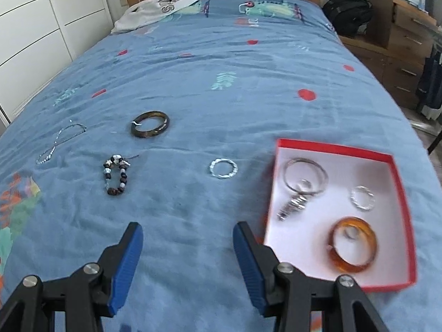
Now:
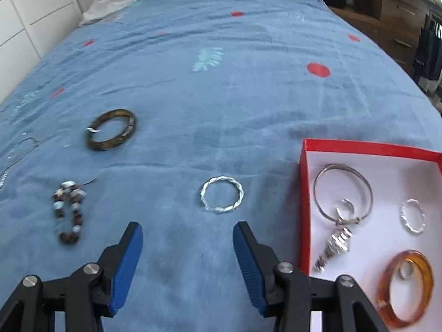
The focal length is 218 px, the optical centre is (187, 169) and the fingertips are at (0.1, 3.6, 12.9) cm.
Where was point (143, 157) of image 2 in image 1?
[173, 144]
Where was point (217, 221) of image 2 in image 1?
[219, 182]
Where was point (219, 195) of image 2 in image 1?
[221, 169]
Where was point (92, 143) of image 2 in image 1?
[136, 132]
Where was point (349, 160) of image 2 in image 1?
[312, 156]
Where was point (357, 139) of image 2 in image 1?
[320, 141]
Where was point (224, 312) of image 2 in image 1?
[218, 235]
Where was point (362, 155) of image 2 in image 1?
[321, 152]
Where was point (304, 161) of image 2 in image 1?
[277, 153]
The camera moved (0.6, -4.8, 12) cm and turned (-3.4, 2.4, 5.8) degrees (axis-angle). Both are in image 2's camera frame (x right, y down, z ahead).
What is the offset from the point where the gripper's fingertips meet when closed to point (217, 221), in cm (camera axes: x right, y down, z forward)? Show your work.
In image 1: (219, 182)
Lens distortion: small
Corrected for the turn = (219, 182) rotated by (3.4, -2.4, -5.8) degrees = (210, 166)
Shift in y = 166 - 221 = -55 px
Pixels from centre = 166 - 169 = -3 px
Depth = (focal length × move down - pixels from centre × move ahead) / shift = (218 × (-4.8) - (-3) × 12) / (-55) = (-1046.4 - (-36)) / (-55) = -1010.4 / (-55) = 18.4 cm
Right of the camera ≈ 2.6 cm
Down from the camera ≈ 4.6 cm
From the fingertips = (right, down, depth) - fingertips = (2.6, 4.6, 18.4) - (0.1, 3.6, 12.9) = (2.5, 1.0, 5.5) cm
Between the fingers? no
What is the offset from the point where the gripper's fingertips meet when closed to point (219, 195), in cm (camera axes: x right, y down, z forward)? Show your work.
In image 1: (221, 169)
Lens distortion: small
Corrected for the turn = (221, 169) rotated by (3.4, -2.4, -5.8) degrees = (211, 153)
Shift in y = 153 - 195 = -42 px
Pixels from centre = 153 - 169 = -16 px
Depth = (focal length × move down - pixels from centre × move ahead) / shift = (218 × (-4.8) - (-16) × 12) / (-42) = (-1046.4 - (-192)) / (-42) = -854.4 / (-42) = 20.3 cm
Right of the camera = (x - centre x) × depth / focal length = (219 - 187) × 20.3 / 218 = 3.0 cm
Down from the camera = (y - centre y) × depth / focal length = (195 - 169) × 20.3 / 218 = 2.4 cm
From the fingertips = (right, down, depth) - fingertips = (3.0, 2.4, 20.3) - (0.1, 3.6, 12.9) = (2.9, -1.2, 7.4) cm
Between the fingers? no
